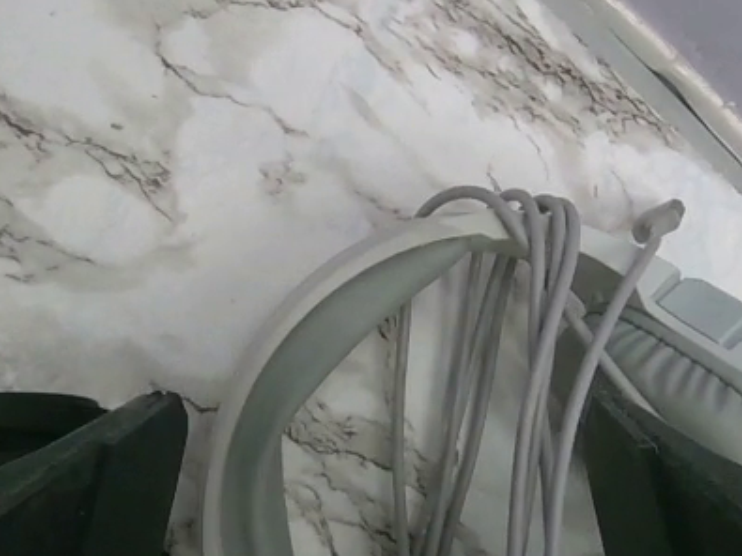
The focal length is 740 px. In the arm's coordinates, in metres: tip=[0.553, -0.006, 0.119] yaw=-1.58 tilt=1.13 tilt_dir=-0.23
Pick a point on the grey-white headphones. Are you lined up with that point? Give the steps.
Grey-white headphones: pixel (701, 357)
Going straight down, the gripper lands at: (296, 431)
Offset right in the picture ~ 0.100 m
Offset up in the picture ~ 0.020 m
Picture right, in the arm's axes = (cos(yaw), sin(yaw)) = (cos(-1.58), sin(-1.58)) = (-0.009, -1.000)
Picture up, in the arm's axes = (-sin(yaw), cos(yaw)) = (1.000, -0.009)
Move = offset right * picture right + offset up * picture up = 0.100 * (-0.009, -1.000) + 0.020 * (1.000, -0.009) = (0.019, -0.100) m
New position = tip + move = (0.553, -0.006) + (0.019, -0.100) = (0.572, -0.106) m
Distance to move = sqrt(0.019**2 + (-0.100)**2) = 0.102 m
Lined up (within 0.02 m)? 0.102 >= 0.02, so no
